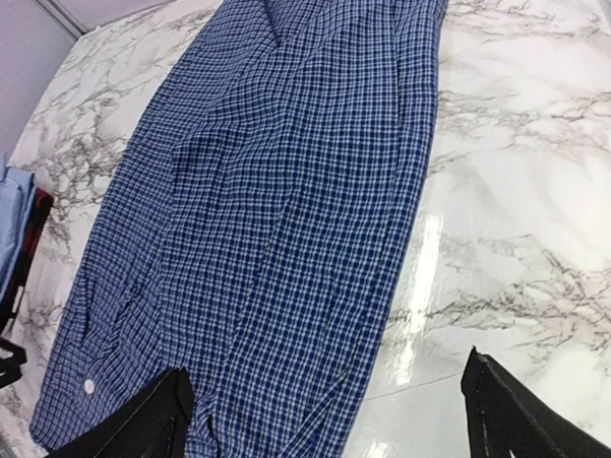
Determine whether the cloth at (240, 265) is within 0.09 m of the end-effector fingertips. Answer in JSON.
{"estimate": false}

